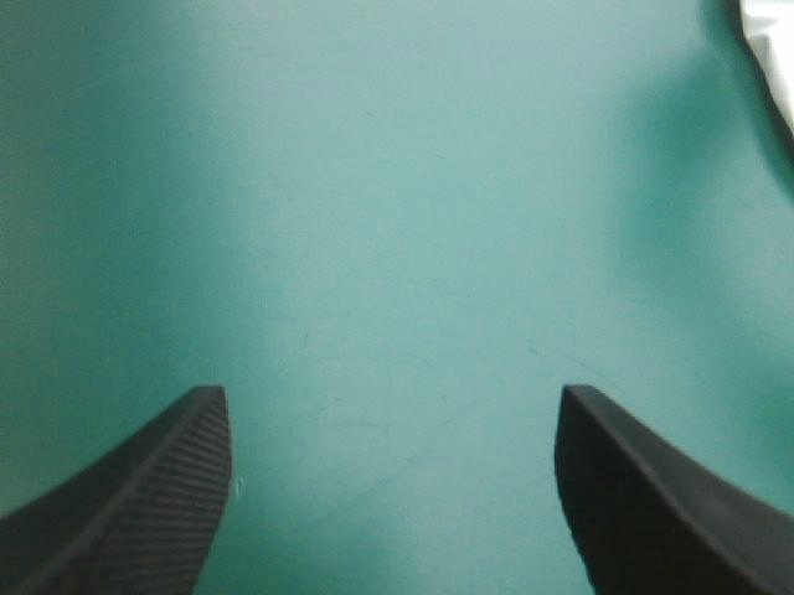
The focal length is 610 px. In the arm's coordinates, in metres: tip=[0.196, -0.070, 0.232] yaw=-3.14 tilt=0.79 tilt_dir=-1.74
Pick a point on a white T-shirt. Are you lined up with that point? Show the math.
White T-shirt: at (771, 48)
Going straight down, the gripper lands at: (336, 489)
Error right in the image ≈ 0.283 m
Error up in the image ≈ 0.271 m
Image right, in the arm's axes = (cos(yaw), sin(yaw)) = (cos(-3.14), sin(-3.14)) = (-1.000, -0.002)
Image up, in the arm's axes = (-sin(yaw), cos(yaw)) = (0.002, -1.000)
Move = error right × image right + error up × image up = 0.283 × (-1.000, -0.002) + 0.271 × (0.002, -1.000) = (-0.282, -0.272) m
Target = tip + move = (0.196, -0.070) + (-0.282, -0.272) = (-0.086, -0.342) m
Length of the move = √((-0.282)² + (-0.272)²) = 0.392 m
Lined up (within 0.02 m)? 0.392 ≥ 0.02, so no
